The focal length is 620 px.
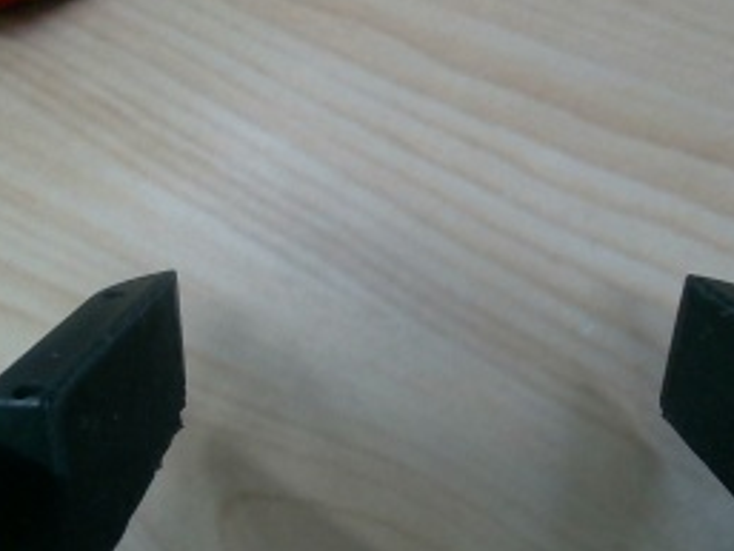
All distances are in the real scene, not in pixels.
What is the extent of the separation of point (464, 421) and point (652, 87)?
96 millimetres

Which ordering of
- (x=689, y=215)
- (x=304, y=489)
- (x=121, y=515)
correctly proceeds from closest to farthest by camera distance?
(x=121, y=515) < (x=304, y=489) < (x=689, y=215)

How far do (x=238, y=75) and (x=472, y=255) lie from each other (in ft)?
0.249

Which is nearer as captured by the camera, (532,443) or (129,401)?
(129,401)

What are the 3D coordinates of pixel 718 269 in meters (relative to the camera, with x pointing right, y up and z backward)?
(0.073, 0.001, -0.129)

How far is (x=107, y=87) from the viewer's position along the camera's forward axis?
0.512 feet

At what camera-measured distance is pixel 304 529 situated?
10.8 cm

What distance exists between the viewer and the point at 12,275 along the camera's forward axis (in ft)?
0.434

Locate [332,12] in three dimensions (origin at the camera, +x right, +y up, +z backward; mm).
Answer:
(-9, 70, -166)

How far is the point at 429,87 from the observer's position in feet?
0.500

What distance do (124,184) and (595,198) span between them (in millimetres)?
106

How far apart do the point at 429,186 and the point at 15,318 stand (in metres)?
0.092

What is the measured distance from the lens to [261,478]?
11.2cm

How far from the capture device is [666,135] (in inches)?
5.68

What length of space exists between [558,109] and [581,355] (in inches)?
2.44

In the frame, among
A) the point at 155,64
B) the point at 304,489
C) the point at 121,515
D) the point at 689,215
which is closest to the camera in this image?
the point at 121,515

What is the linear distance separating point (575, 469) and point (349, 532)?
0.137 feet

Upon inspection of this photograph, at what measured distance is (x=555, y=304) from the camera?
125 millimetres

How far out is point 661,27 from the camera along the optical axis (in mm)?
161

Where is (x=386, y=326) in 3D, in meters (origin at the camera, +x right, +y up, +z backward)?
(0.004, -0.010, -0.124)

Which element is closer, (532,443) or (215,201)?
(532,443)

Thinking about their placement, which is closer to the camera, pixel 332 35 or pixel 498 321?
pixel 498 321

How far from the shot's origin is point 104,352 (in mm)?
72
